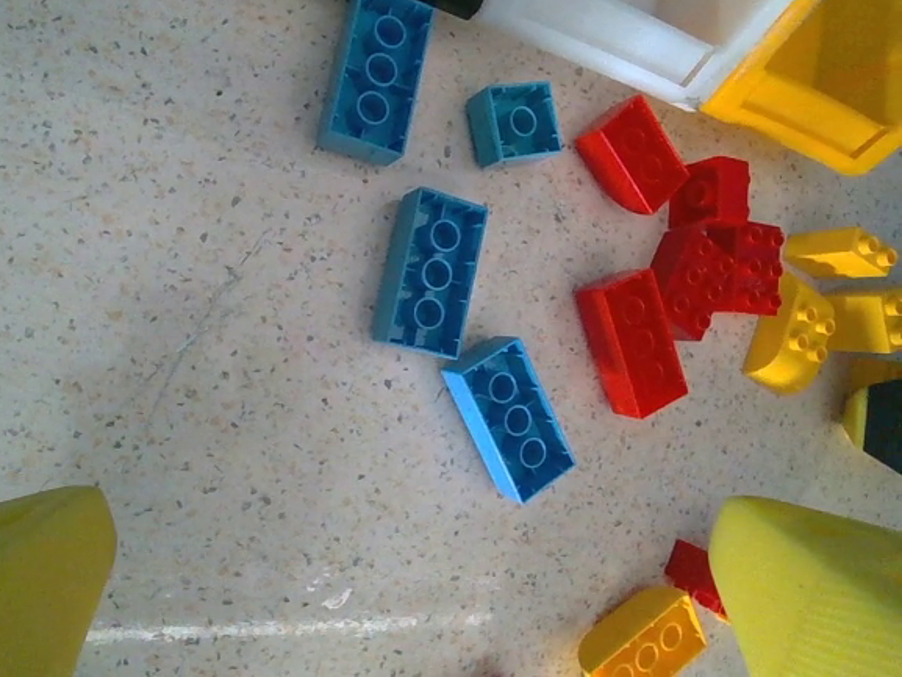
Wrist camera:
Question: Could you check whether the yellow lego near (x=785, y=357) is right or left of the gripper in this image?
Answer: Right.

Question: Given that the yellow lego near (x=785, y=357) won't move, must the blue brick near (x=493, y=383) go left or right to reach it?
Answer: Right.

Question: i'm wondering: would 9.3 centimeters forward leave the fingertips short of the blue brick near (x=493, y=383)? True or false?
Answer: True.

